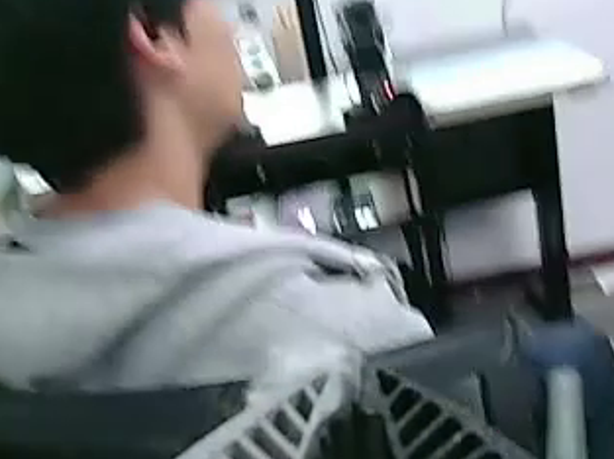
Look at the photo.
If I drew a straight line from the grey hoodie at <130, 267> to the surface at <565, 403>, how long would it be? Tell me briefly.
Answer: ~21.1 inches
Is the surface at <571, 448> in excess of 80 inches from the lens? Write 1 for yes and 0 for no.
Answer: 0
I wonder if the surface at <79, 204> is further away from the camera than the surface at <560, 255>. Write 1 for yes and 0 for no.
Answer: 0
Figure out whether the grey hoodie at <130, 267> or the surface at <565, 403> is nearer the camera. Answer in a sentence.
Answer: I'd say the grey hoodie at <130, 267>.
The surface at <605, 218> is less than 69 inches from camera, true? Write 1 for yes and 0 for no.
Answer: 0
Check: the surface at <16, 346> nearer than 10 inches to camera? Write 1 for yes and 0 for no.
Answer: 0
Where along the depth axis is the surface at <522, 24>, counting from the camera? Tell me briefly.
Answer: Looks like 86.5 inches.
